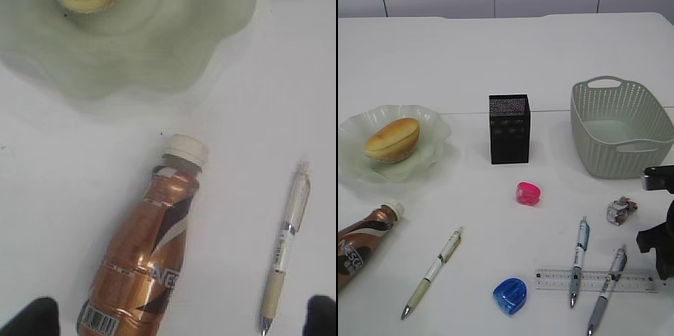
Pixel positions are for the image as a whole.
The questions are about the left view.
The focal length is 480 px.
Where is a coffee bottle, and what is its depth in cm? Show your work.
Location: (142, 255)
Endpoints: (115, 232), (182, 261)
Apparent size = sqrt((182 - 115)^2 + (261 - 232)^2) = 73 px
Real size: about 5.4 cm
Distance from the camera = focal length * real size / apparent size = 480 * 5.4 / 73 = 35.5 cm
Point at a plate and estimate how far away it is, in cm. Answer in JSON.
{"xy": [153, 55], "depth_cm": 38.5}
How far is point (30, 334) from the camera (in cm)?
9.8
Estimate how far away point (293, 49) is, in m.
0.409
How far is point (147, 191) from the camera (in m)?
0.355
